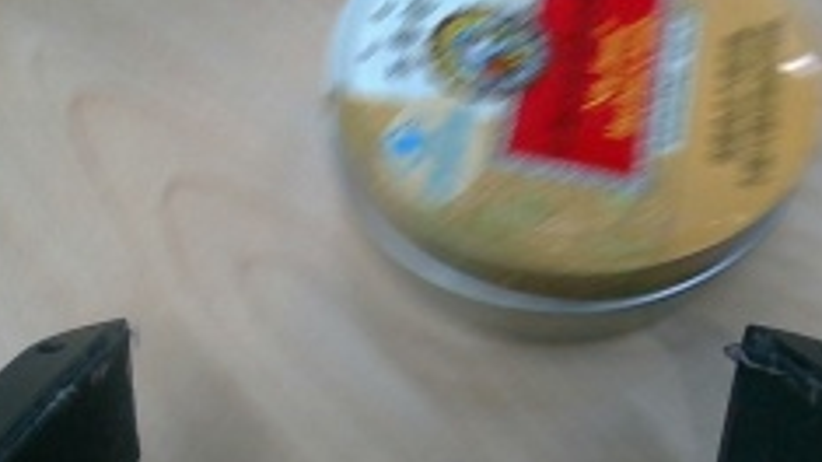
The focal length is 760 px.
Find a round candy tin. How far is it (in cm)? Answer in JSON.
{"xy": [578, 64], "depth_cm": 11.1}
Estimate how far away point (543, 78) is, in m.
0.111
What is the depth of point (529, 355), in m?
0.118
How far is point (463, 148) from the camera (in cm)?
10.7
